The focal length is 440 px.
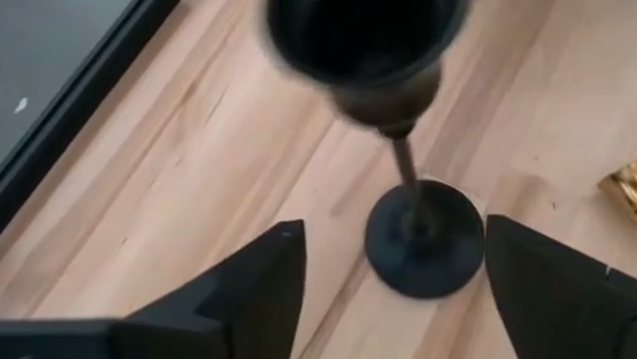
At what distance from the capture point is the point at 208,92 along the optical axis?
326mm

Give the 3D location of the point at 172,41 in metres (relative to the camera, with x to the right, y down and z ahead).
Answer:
(-0.115, -0.110, 0.352)

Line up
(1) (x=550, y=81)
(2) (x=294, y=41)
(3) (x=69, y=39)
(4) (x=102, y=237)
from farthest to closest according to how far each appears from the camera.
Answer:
(3) (x=69, y=39) → (4) (x=102, y=237) → (1) (x=550, y=81) → (2) (x=294, y=41)

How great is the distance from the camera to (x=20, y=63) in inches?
65.54

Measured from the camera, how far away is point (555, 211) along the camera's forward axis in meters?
0.23

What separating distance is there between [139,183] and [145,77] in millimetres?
88

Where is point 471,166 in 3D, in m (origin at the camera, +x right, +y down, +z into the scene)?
(0.092, -0.008, 0.254)

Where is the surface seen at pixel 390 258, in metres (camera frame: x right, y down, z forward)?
(0.042, 0.045, 0.249)

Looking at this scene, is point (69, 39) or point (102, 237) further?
point (69, 39)

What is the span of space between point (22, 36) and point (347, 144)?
189.1 centimetres

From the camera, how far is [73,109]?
34.2cm

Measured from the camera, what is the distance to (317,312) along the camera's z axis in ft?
0.83

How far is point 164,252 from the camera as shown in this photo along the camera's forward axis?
294 millimetres

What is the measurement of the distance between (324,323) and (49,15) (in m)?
1.92

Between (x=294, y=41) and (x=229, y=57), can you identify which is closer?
(x=294, y=41)

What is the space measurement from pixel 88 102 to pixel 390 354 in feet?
0.94

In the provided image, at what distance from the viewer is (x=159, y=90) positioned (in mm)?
339

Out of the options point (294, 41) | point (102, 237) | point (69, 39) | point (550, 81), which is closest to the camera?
point (294, 41)

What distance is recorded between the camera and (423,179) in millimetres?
260

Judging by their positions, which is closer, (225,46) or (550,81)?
(550,81)

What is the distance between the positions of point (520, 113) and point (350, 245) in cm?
13.2

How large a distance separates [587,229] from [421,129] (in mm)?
111

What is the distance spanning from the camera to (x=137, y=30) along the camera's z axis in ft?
1.16
